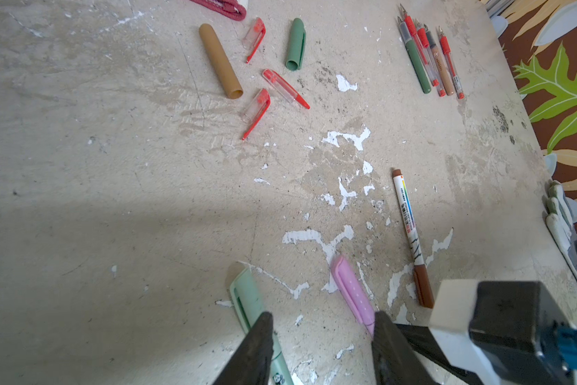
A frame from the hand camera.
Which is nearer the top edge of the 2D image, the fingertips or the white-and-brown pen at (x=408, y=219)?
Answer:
the white-and-brown pen at (x=408, y=219)
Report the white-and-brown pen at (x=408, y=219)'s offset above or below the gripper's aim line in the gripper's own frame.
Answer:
2.0 inches down
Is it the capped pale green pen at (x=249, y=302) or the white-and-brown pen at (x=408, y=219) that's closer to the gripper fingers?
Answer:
capped pale green pen
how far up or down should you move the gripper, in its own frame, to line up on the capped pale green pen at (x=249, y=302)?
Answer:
1.7 inches down
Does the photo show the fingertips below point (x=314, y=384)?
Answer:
no
